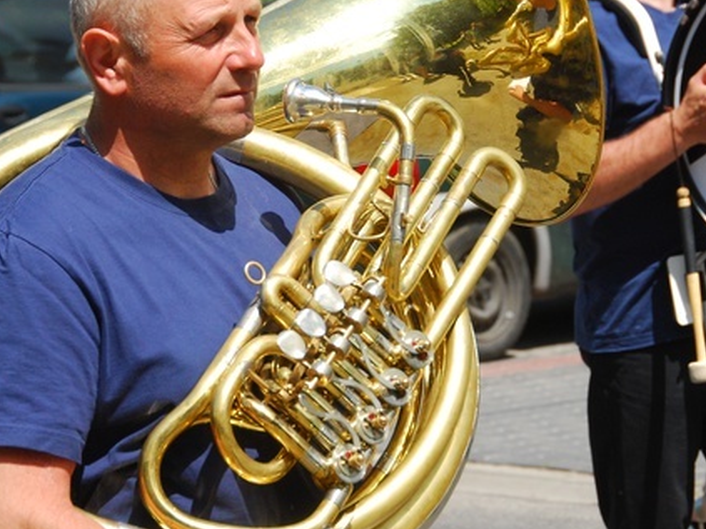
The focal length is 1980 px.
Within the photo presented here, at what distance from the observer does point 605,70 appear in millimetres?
3529

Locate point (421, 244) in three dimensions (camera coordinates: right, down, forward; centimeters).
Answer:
(8, -2, 236)

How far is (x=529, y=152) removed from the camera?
119 inches

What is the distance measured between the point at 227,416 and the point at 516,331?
6718 mm

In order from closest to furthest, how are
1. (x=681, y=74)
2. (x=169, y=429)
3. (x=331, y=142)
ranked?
(x=169, y=429), (x=331, y=142), (x=681, y=74)

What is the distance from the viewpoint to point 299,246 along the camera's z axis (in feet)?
7.50

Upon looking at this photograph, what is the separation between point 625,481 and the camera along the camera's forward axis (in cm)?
352

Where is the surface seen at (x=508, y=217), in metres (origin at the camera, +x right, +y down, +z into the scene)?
(0.20, -0.06, 2.52)

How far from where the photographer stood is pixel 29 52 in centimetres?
919

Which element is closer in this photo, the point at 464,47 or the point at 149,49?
the point at 149,49

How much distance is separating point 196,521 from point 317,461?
0.51ft

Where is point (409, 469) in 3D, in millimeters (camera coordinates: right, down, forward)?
(64, 233, 2258)

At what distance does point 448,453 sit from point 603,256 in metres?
1.39

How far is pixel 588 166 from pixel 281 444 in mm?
1006

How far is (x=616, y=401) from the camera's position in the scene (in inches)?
139

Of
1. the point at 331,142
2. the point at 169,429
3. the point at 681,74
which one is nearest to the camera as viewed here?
the point at 169,429

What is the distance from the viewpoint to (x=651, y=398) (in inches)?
138

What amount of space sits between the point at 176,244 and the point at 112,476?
0.27m

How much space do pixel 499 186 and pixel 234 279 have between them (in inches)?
23.0

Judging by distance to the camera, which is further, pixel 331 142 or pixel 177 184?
pixel 331 142

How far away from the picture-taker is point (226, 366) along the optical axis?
2.15 m

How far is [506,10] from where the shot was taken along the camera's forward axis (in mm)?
3068
